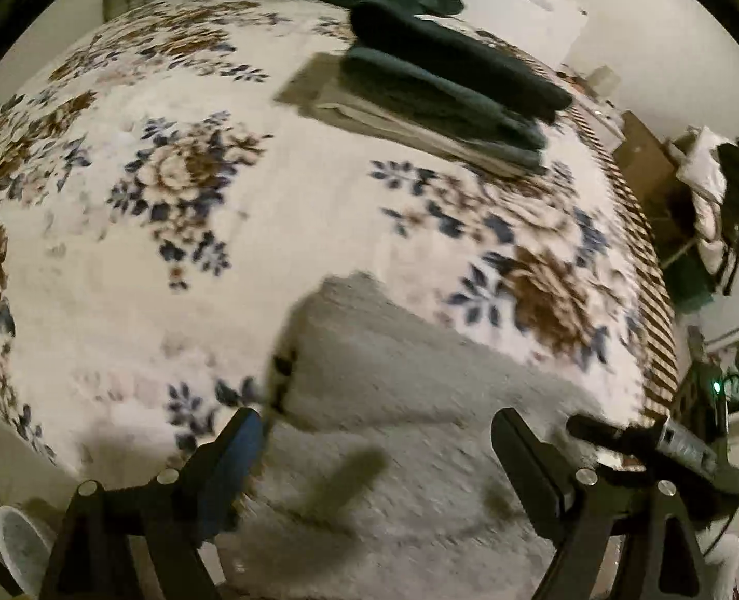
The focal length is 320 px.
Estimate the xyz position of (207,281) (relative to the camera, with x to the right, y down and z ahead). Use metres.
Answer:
(-0.159, -0.020, 0.285)

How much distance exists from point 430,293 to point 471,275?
63 millimetres

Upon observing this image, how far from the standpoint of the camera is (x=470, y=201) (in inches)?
16.28

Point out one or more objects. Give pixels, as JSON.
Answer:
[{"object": "white cup", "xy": [18, 551]}, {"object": "fluffy pale grey pants", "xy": [399, 409]}]

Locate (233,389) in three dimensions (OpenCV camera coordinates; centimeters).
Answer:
(-12.2, 7.9, 25.8)

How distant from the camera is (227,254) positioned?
30.0 centimetres

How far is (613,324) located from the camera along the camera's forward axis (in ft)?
1.317

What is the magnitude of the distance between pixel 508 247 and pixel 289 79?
0.459 m

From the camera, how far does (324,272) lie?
322mm

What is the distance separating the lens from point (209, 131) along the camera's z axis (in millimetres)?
358

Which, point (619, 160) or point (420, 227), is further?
point (619, 160)

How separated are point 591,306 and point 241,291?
478 mm

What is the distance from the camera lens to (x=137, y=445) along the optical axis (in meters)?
0.211

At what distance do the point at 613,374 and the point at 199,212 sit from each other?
23.56 inches

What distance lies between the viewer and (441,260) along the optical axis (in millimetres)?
361

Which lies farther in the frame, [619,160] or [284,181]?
[619,160]

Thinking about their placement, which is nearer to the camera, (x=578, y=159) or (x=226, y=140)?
(x=226, y=140)

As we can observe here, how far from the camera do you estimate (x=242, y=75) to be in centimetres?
43.0
